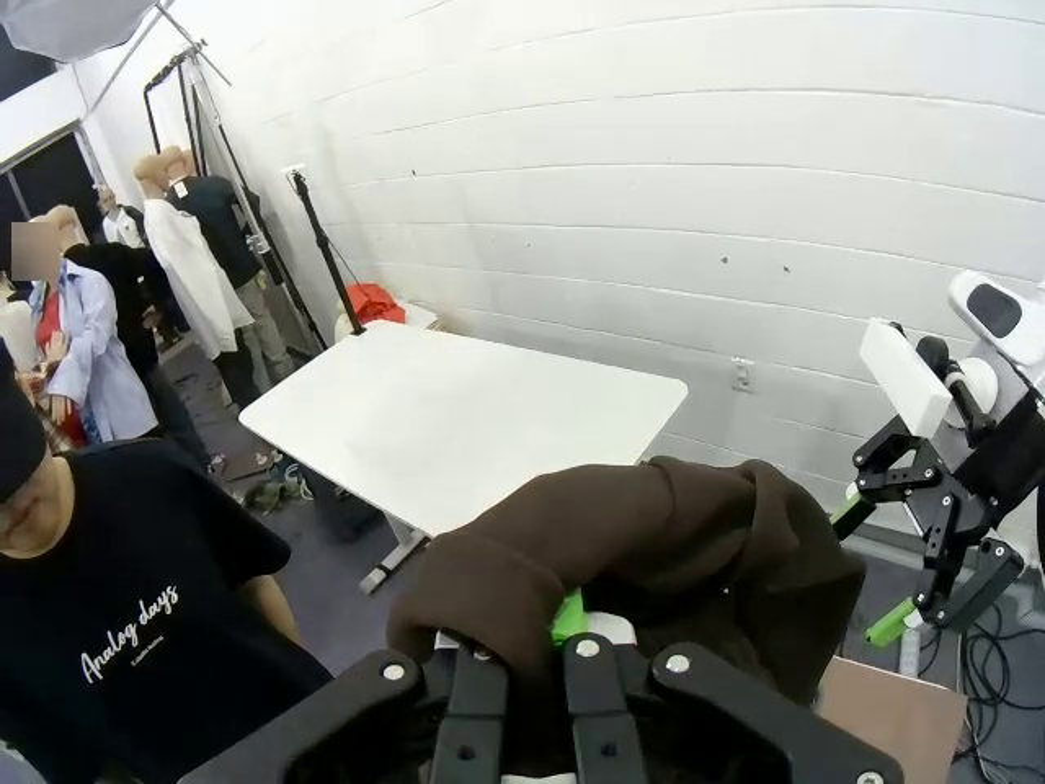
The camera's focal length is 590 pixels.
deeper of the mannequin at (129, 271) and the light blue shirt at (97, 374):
The mannequin
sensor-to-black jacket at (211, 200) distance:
2628 mm
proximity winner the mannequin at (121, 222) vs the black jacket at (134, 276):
The black jacket
